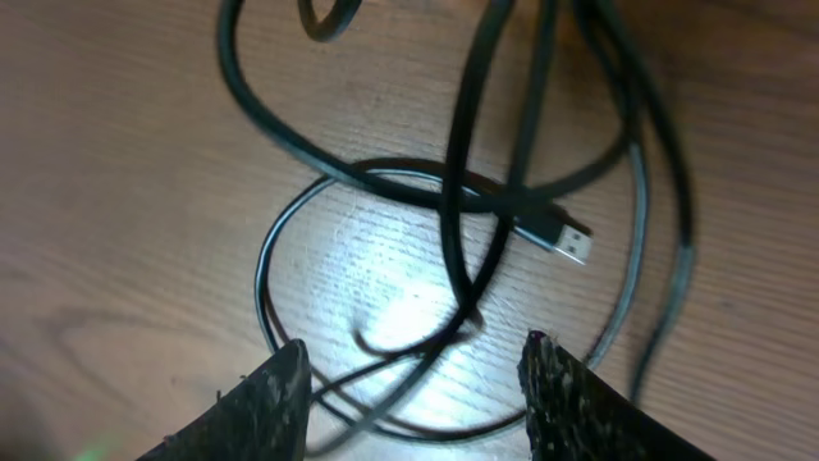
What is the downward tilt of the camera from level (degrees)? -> 70 degrees.
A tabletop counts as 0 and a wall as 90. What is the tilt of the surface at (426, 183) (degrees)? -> 1 degree.
